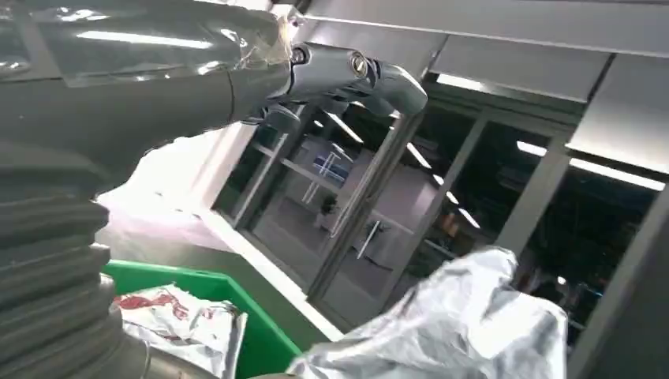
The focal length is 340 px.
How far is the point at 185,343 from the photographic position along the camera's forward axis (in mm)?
294
